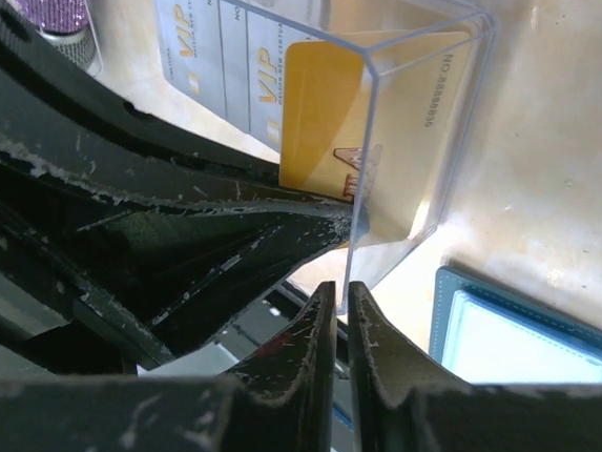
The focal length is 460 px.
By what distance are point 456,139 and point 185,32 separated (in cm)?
15.7

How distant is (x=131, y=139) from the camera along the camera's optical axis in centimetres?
11.8

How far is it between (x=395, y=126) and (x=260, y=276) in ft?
0.219

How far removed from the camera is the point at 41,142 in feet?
0.296

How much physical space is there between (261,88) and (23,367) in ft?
0.488

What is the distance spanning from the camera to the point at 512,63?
0.135m

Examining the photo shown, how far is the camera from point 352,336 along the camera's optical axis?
96 mm

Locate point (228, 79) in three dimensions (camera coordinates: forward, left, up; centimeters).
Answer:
(23.0, 3.5, 7.3)

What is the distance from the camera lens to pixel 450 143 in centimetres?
16.2

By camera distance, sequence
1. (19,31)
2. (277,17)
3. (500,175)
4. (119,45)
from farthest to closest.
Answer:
1. (119,45)
2. (277,17)
3. (500,175)
4. (19,31)

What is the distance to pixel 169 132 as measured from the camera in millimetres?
131

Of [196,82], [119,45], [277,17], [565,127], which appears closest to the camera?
[565,127]

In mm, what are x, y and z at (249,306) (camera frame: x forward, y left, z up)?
(156, 17, -27)

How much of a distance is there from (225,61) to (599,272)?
0.611ft

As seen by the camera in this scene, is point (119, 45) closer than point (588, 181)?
No

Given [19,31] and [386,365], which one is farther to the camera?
[19,31]

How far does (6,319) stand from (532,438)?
4.04 inches

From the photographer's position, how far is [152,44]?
11.63 inches

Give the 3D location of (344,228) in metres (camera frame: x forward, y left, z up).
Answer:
(0.157, -0.015, -0.001)

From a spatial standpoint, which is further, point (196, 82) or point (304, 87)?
point (196, 82)

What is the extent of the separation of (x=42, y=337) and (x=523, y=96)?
0.150m

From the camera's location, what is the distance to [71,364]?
121 millimetres

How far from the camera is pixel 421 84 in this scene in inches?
5.30
